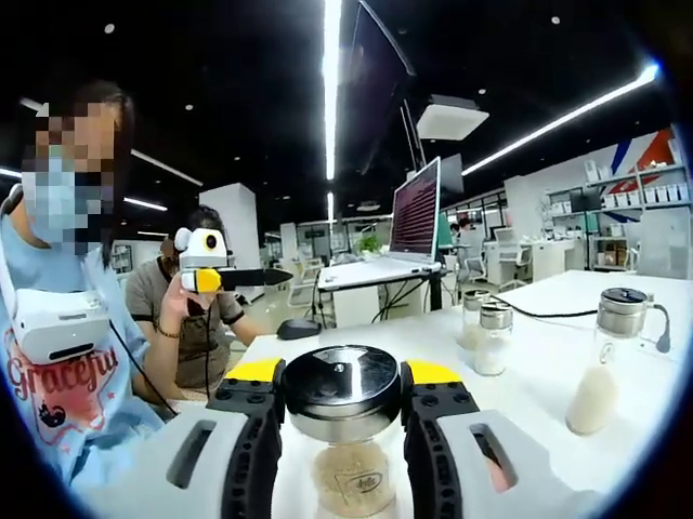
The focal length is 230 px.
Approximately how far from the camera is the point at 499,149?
314.7cm

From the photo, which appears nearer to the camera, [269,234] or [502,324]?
[502,324]

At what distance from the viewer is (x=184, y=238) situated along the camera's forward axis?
1.052 feet

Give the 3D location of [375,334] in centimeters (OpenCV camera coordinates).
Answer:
(6.2, 15.5, 44.6)

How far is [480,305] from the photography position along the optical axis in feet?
0.94

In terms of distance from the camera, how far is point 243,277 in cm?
34.0

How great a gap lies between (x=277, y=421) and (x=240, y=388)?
0.061 feet

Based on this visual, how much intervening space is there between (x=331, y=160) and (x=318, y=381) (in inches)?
161.16

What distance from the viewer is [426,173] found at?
0.52 metres

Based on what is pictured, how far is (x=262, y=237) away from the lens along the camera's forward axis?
511.0 centimetres

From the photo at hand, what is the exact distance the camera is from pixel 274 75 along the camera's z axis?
1.67 meters

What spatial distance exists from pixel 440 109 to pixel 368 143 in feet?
7.85

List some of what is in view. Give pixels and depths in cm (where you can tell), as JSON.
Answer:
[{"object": "seasoning bottle", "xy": [342, 433], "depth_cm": 7.2}, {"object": "white table", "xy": [541, 373]}]

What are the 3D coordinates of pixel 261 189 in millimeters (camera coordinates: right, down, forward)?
(-1933, -1601, 4881)

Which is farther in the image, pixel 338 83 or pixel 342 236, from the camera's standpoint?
pixel 342 236

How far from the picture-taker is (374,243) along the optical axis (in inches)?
121.13

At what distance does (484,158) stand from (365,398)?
15.859 ft

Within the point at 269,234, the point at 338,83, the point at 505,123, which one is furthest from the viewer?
the point at 269,234
